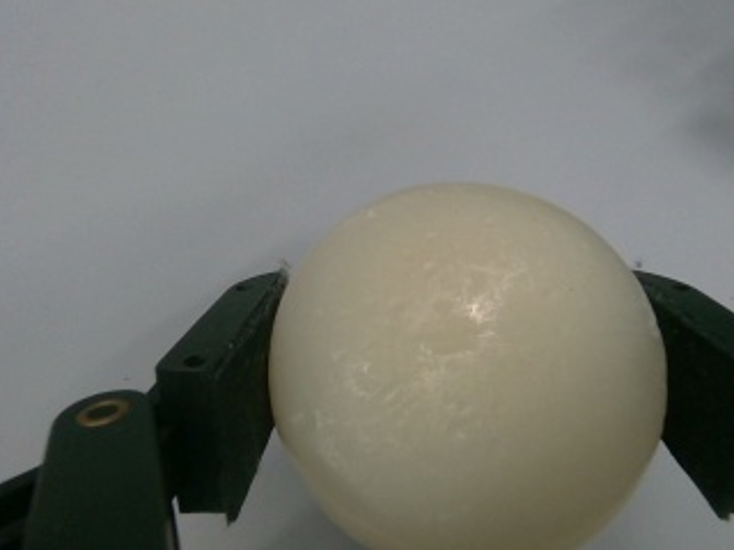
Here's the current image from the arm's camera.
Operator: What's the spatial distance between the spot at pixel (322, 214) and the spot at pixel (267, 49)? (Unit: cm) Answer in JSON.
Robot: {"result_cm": 8.2}
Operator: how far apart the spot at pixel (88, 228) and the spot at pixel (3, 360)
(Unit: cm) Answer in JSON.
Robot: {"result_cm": 4.4}
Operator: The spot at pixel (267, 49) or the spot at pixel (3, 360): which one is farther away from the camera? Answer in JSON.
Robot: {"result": "spot at pixel (267, 49)"}
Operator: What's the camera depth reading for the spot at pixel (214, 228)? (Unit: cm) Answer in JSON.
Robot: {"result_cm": 15.7}
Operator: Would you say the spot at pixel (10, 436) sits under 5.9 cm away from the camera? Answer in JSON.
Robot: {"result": false}
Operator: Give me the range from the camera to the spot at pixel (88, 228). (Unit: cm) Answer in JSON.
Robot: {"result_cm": 15.8}
